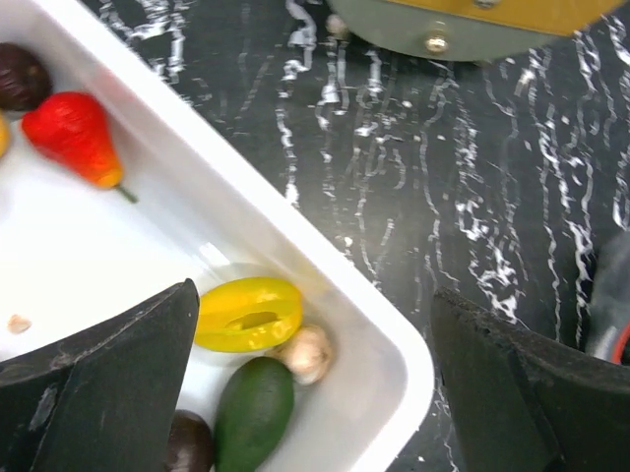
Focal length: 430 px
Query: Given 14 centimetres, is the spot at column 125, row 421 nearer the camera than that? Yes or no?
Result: yes
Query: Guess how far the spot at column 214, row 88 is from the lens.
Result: about 39.0 centimetres
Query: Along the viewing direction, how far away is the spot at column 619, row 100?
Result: about 48.3 centimetres
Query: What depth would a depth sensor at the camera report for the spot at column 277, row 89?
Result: about 40.2 centimetres
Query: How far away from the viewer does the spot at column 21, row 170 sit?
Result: about 34.6 centimetres
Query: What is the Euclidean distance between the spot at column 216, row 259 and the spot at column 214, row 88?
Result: about 15.7 centimetres
